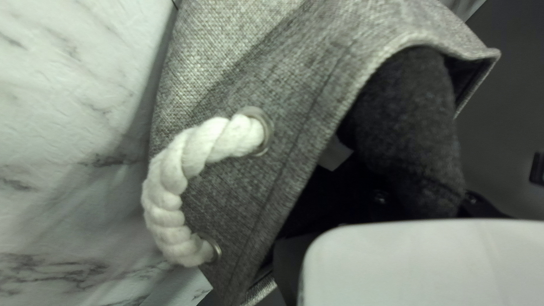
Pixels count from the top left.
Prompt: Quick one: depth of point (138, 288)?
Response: 0.328 metres

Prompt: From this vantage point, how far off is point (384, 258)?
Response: 0.069 metres

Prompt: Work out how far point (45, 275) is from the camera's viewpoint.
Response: 0.223 metres

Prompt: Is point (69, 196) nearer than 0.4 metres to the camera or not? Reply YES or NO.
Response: YES

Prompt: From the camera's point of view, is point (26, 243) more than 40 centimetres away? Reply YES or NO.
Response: NO

